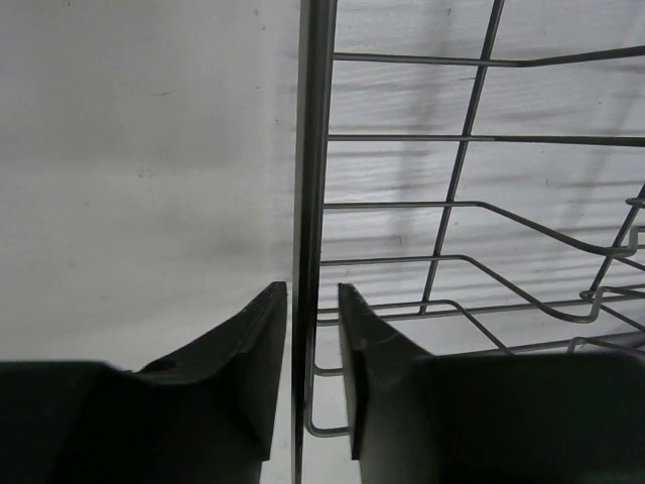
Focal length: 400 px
Estimate depth: point x=329, y=306.
A) 23.8 centimeters B) 42.8 centimeters
A) 23.8 centimeters
What distance is point x=510, y=288 from the camera at?
A) 23.8 centimeters B) 113.7 centimeters C) 40.1 centimeters D) 67.5 centimeters
A) 23.8 centimeters
Given point x=94, y=23 and point x=112, y=153, return the one closer to the camera.
A) point x=112, y=153 B) point x=94, y=23
B) point x=94, y=23
By how much does the camera's distance to point x=574, y=55 exceed its distance to point x=69, y=20?
A) 15.3 centimeters B) 3.9 centimeters C) 9.7 centimeters D) 6.2 centimeters
B) 3.9 centimeters
Not the pixel distance, the real one: how far is point x=574, y=55 from point x=94, y=23?
A) 20.1 centimeters B) 84.6 centimeters C) 52.4 centimeters D) 32.4 centimeters
A) 20.1 centimeters
What's the z-distance of point x=84, y=120 from the camera?
A) 23.1 centimeters B) 15.7 centimeters
B) 15.7 centimeters
dist point x=510, y=288 to point x=84, y=120?
A) 16.7 centimeters B) 23.7 centimeters C) 33.8 centimeters
B) 23.7 centimeters
